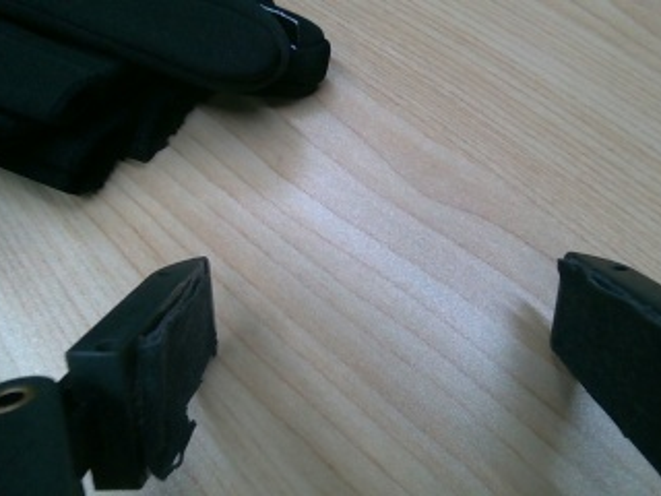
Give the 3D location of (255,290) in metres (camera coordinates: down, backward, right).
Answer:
(0.010, -0.112, -0.018)

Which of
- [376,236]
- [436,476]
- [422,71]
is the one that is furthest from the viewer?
[422,71]

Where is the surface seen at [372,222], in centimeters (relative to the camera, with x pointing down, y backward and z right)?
(-0.7, -11.9, 1.1)

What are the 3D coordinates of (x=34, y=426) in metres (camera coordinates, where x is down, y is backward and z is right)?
(0.021, -0.053, -0.035)

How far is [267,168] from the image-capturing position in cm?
12.8

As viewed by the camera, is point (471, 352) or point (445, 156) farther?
point (445, 156)

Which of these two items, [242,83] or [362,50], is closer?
[242,83]

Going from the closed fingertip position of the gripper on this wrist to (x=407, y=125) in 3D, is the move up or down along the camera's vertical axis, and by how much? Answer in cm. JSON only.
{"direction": "up", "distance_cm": 4.3}

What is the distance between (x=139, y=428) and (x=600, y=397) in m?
0.074

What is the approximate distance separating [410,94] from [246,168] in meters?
0.056

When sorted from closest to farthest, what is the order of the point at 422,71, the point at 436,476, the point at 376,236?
1. the point at 436,476
2. the point at 376,236
3. the point at 422,71

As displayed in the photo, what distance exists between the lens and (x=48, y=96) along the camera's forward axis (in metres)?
0.112

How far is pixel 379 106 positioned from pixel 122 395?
0.108 meters

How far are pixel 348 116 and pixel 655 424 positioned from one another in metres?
0.106

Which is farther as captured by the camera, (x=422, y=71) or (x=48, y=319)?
(x=422, y=71)

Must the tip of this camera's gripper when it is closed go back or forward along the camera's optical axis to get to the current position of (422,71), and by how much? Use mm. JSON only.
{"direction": "forward", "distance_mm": 32}

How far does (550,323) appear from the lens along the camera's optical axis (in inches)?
4.16

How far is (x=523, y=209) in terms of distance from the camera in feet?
0.393

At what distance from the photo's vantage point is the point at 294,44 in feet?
0.422

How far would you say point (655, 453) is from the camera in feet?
0.207

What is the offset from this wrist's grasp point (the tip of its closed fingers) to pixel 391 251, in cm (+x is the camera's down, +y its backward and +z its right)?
(-0.6, -0.3, 0.3)

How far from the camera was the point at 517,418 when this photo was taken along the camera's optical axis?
3.80 inches

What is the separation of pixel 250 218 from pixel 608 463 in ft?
0.328

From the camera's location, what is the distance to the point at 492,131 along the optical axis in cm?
13.2

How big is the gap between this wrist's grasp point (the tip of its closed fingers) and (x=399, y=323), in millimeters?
13

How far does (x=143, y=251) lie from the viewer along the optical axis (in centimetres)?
11.7

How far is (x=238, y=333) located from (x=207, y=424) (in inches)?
0.82
